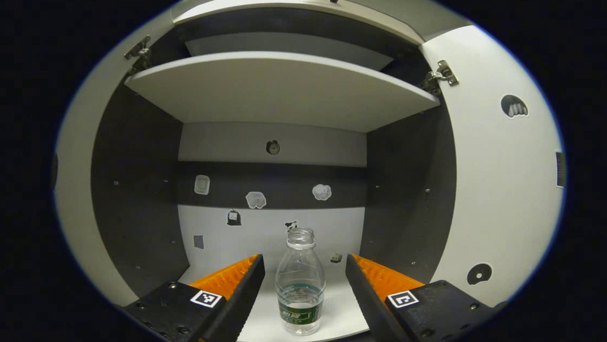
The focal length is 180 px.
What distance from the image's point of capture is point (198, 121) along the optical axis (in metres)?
0.332

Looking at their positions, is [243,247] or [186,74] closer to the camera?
[186,74]

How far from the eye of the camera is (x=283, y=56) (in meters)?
0.153

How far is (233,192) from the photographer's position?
0.354 m

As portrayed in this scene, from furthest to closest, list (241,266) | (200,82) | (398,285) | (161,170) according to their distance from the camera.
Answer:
1. (161,170)
2. (200,82)
3. (241,266)
4. (398,285)

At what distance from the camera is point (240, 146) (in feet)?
1.180

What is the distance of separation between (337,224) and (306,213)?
0.084m

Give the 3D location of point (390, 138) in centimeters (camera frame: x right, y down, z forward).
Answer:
(18.8, -8.2, 33.5)

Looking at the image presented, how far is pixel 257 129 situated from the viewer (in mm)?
367

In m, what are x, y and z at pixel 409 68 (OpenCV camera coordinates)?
(0.206, -0.237, 0.233)

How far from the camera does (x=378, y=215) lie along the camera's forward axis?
1.151 feet

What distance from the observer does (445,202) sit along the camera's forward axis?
0.184m

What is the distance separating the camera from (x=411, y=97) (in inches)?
8.03

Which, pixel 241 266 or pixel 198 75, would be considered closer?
pixel 241 266

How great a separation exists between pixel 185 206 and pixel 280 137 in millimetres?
291

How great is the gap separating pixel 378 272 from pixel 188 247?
0.434 m

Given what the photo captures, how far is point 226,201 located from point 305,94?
0.293 m

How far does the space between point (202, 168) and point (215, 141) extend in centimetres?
7.5

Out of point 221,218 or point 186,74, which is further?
point 221,218

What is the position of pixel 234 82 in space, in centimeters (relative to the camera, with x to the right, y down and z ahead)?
(-9.4, -14.0, 19.4)

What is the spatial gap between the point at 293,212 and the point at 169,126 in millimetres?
354

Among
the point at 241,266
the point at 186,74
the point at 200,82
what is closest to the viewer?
the point at 241,266

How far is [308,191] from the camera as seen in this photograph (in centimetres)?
38.3
